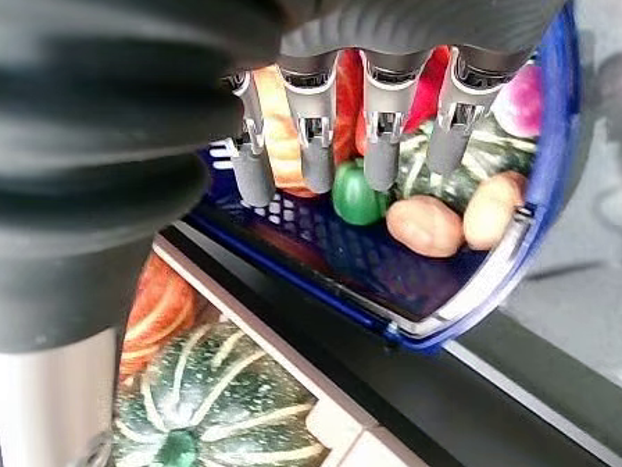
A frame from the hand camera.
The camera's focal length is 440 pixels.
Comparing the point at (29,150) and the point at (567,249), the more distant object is the point at (567,249).
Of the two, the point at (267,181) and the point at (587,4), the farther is the point at (587,4).
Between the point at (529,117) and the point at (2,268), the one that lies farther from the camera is the point at (529,117).
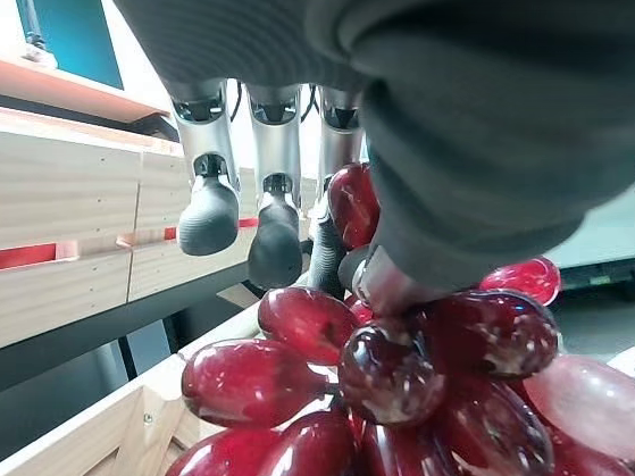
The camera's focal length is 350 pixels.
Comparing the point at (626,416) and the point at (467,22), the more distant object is the point at (626,416).
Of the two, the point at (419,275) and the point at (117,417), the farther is the point at (117,417).
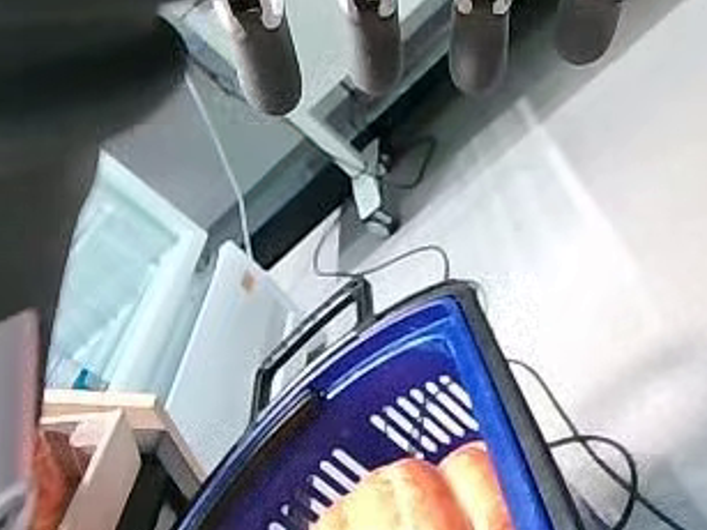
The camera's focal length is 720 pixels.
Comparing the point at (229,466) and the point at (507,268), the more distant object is the point at (507,268).
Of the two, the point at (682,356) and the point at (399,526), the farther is the point at (682,356).
